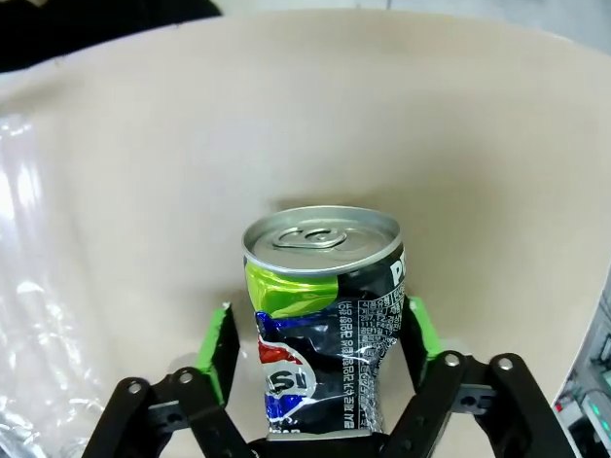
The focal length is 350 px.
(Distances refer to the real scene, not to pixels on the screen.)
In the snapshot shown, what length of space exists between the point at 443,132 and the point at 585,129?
0.234ft

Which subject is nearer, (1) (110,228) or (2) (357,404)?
(2) (357,404)

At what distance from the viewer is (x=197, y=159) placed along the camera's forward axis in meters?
0.132

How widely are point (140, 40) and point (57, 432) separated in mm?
320

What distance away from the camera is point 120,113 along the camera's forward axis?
126mm

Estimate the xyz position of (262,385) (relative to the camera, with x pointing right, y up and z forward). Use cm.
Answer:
(-2.3, -8.2, 17.2)

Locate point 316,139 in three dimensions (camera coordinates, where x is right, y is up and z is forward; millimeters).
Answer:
(4, 33, 127)

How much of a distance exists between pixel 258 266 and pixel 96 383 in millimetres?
170

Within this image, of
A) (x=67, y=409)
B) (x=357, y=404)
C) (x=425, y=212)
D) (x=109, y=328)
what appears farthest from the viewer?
(x=67, y=409)

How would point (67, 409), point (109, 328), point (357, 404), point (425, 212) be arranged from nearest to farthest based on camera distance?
point (357, 404)
point (425, 212)
point (109, 328)
point (67, 409)

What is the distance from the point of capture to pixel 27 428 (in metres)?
0.233

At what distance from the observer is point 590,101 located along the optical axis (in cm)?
11.1

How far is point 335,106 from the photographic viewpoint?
0.400 ft

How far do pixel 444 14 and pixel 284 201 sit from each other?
9.6 cm

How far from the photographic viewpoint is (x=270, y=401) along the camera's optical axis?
113 mm

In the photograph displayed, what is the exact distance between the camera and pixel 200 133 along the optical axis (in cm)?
12.8

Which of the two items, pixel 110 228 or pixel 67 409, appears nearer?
pixel 110 228

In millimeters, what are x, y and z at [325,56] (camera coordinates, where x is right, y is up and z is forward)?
(7, 61, 116)

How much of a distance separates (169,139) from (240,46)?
45mm

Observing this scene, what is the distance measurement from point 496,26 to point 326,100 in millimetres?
75

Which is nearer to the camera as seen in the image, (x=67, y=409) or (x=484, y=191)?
(x=484, y=191)

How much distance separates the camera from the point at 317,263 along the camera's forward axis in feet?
0.331

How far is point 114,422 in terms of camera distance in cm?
7.7
